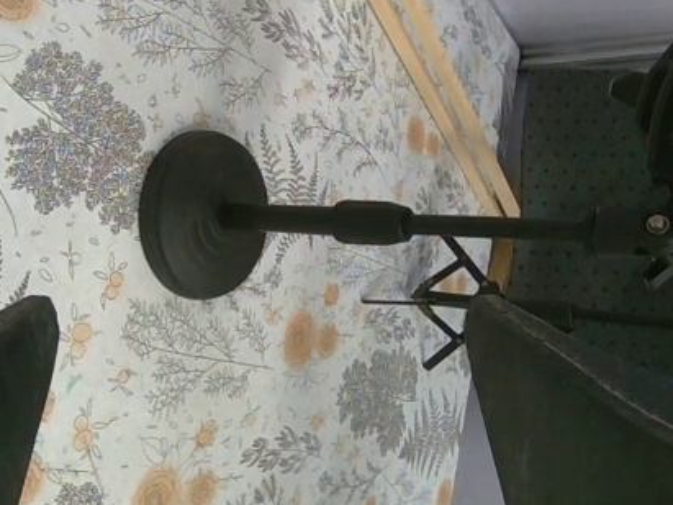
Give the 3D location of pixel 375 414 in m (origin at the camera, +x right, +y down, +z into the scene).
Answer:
(0.035, 0.151, 0.676)

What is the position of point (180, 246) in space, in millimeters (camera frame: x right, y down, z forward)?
(-96, -4, 424)

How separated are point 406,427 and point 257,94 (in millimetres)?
394

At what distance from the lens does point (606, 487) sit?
0.094 metres

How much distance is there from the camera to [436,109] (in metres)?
0.737

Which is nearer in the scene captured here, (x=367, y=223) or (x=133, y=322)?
(x=367, y=223)

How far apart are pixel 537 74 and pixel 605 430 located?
862 mm

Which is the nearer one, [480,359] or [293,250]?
[480,359]

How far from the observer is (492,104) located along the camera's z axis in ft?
2.919

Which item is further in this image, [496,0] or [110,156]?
[496,0]

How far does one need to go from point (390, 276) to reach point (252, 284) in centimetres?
20.8

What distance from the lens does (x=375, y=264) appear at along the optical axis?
660 millimetres

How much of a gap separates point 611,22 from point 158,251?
2.432 feet

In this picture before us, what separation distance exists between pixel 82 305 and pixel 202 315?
9.9 centimetres

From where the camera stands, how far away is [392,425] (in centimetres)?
70.7

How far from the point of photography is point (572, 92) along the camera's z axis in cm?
87.8

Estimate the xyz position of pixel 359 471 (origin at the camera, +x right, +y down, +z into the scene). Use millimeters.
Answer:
(19, 199, 657)

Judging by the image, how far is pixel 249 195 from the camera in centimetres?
47.0

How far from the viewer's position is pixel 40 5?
34.7 centimetres

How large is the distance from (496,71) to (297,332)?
1.654 feet

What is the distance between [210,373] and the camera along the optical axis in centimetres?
47.7

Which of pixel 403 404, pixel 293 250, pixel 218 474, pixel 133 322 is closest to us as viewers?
pixel 133 322

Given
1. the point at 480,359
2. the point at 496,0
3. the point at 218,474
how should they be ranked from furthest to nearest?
1. the point at 496,0
2. the point at 218,474
3. the point at 480,359
